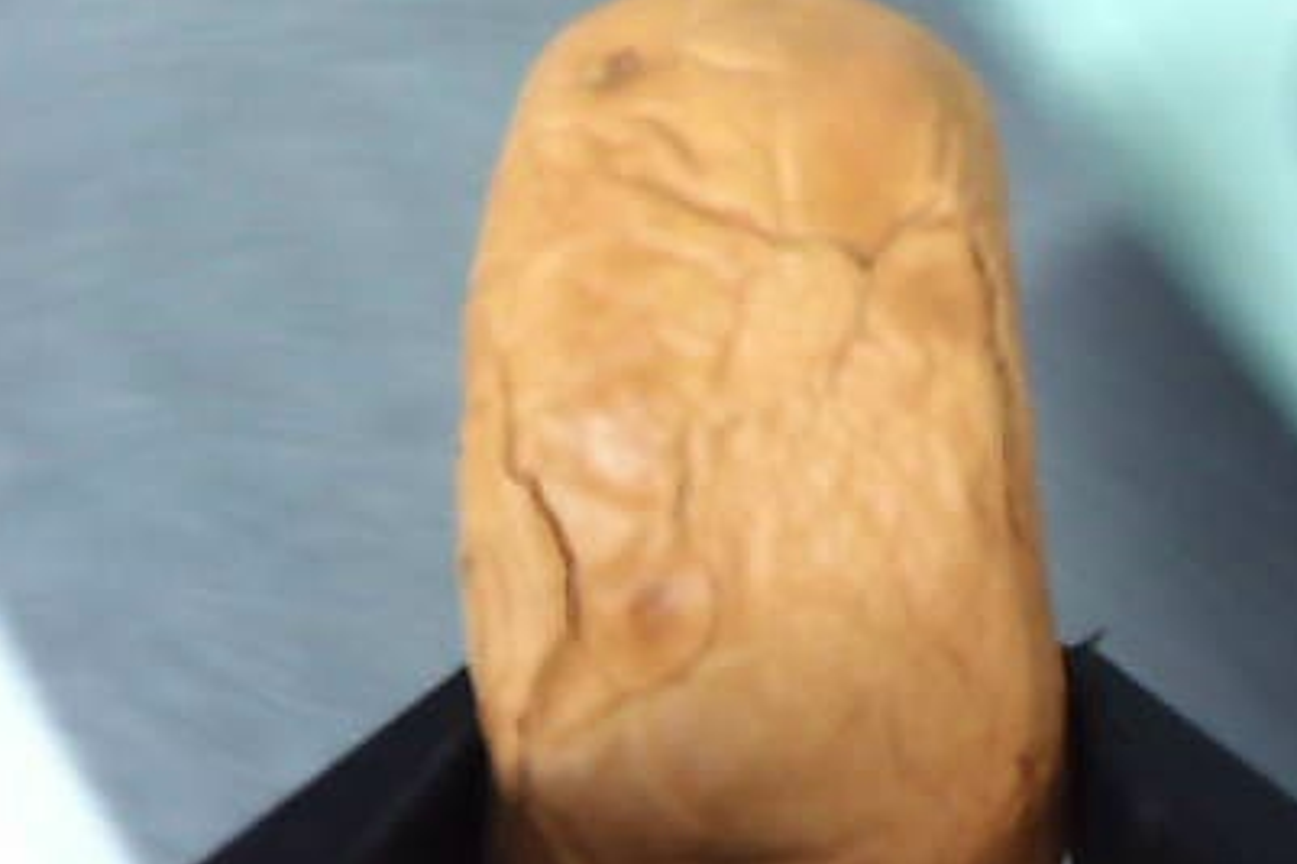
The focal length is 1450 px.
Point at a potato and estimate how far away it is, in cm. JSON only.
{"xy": [758, 519], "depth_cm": 9.7}
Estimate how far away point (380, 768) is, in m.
0.099
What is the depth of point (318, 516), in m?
0.265
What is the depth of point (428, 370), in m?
0.267
